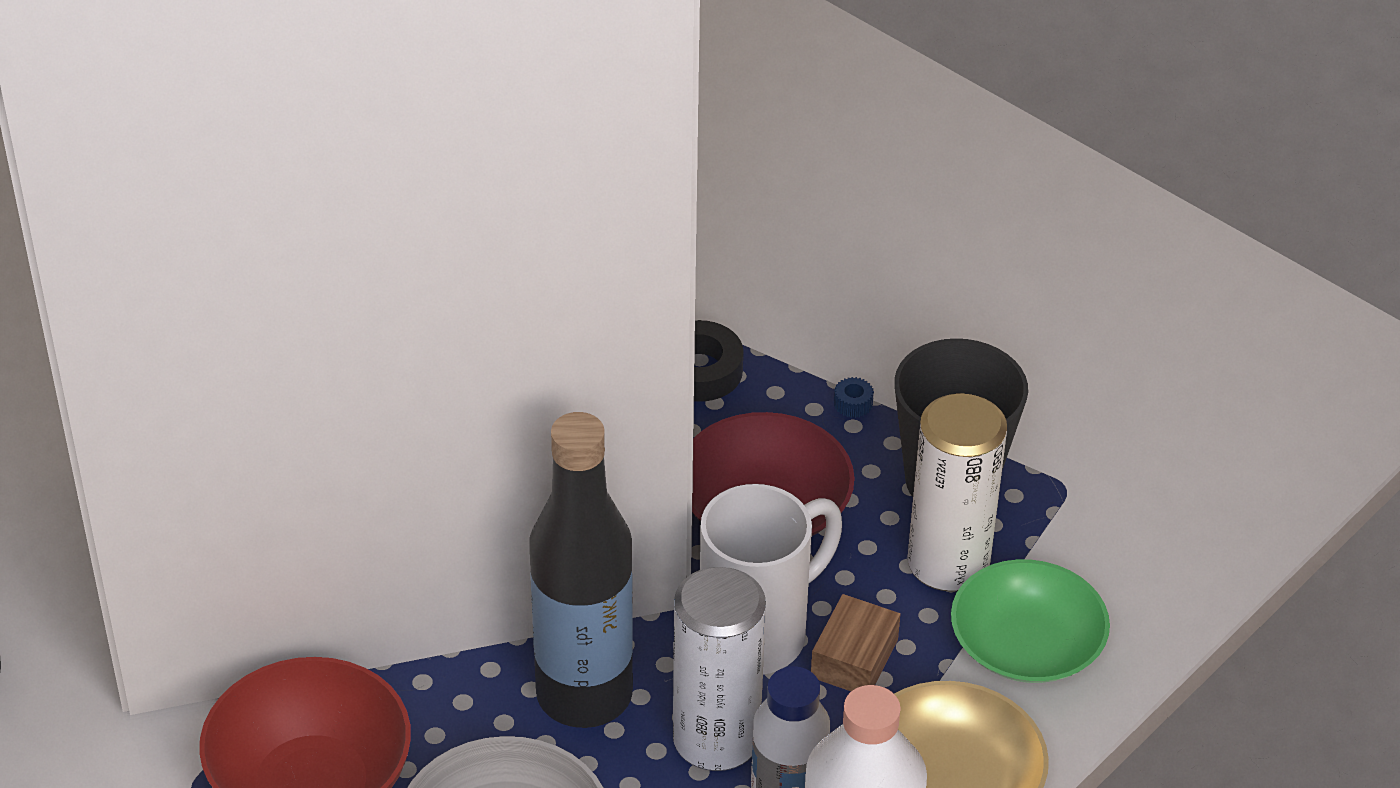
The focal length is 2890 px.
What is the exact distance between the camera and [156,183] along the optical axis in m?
1.483

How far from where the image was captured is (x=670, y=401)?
1.696m

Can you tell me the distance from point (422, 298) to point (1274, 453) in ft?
2.126

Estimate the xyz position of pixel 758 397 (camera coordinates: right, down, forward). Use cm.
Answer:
(4.0, 0.2, 196.6)

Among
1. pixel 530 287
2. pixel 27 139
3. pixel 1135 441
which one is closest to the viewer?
pixel 27 139

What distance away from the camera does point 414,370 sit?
1624 mm

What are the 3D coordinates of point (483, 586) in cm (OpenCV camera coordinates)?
(-13.3, 11.8, 176.9)

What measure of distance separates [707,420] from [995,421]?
0.834 feet

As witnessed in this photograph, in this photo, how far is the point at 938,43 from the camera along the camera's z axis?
3666mm

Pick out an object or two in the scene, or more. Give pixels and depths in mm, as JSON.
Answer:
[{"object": "mug", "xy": [779, 540], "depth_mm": 1796}]

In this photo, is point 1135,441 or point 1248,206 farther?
point 1248,206

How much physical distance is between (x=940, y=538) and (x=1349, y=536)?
0.301m

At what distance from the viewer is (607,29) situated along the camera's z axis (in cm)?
148.8

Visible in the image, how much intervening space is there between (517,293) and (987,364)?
402 millimetres

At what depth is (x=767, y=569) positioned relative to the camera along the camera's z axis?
5.661 ft

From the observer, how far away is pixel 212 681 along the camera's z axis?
1766 mm

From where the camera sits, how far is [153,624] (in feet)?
5.630

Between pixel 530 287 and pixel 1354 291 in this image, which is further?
pixel 1354 291
